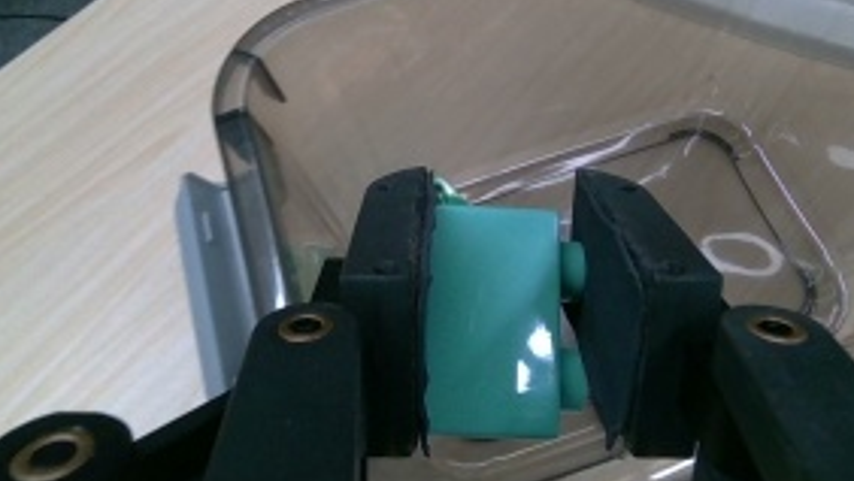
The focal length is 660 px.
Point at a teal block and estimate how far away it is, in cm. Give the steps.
Pixel: (492, 334)
Edges: (492, 207), (492, 437)
Apparent size = 437 - 207 = 230 px
Actual size ≈ 3.5 cm
Depth = focal length × actual size / apparent size = 660 × 3.5 / 230 = 10.0 cm
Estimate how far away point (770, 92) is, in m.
0.33
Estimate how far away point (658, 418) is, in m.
0.08
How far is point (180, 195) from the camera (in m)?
0.20
